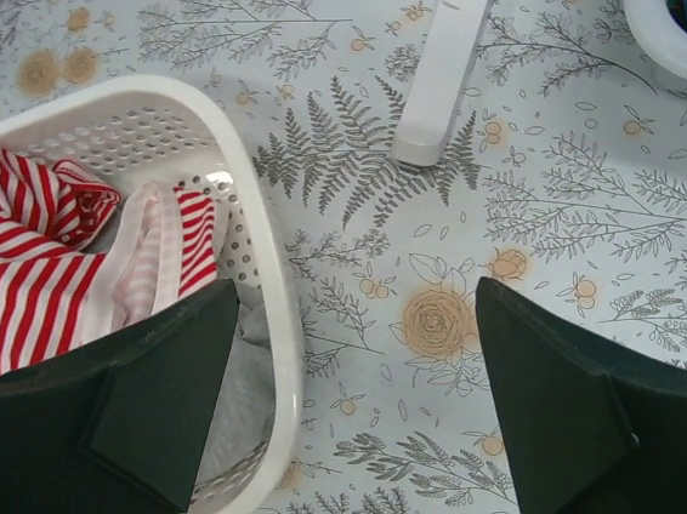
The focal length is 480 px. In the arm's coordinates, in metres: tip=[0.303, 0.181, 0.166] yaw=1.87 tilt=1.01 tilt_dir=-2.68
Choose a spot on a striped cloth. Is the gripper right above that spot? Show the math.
Striped cloth: pixel (45, 296)
Where the gripper would land: (417, 287)
Error right in the picture ≈ -0.172 m
Error up in the picture ≈ -0.005 m
Picture right, in the arm's axes = (cos(yaw), sin(yaw)) = (cos(1.87), sin(1.87)) = (-0.295, 0.956)
Picture up, in the arm's axes = (-sin(yaw), cos(yaw)) = (-0.956, -0.295)
Move = error right × picture right + error up × picture up = -0.172 × (-0.295, 0.956) + (-0.005) × (-0.956, -0.295) = (0.056, -0.163) m
Target = tip + move = (0.303, 0.181) + (0.056, -0.163) = (0.359, 0.018) m
Distance to move = √(0.056² + (-0.163)²) = 0.172 m
Lined up (within 0.02 m)? 0.172 ≥ 0.02, so no
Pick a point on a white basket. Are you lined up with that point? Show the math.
White basket: pixel (138, 129)
Where the gripper would land: (417, 287)
Error right in the picture ≈ -0.162 m
Error up in the picture ≈ 0.095 m
Picture right, in the arm's axes = (cos(yaw), sin(yaw)) = (cos(1.87), sin(1.87)) = (-0.295, 0.956)
Picture up, in the arm's axes = (-sin(yaw), cos(yaw)) = (-0.956, -0.295)
Move = error right × picture right + error up × picture up = -0.162 × (-0.295, 0.956) + 0.095 × (-0.956, -0.295) = (-0.043, -0.183) m
Target = tip + move = (0.303, 0.181) + (-0.043, -0.183) = (0.260, -0.002) m
Distance to move = √((-0.043)² + (-0.183)²) = 0.188 m
Lined up (within 0.02 m)? 0.188 ≥ 0.02, so no
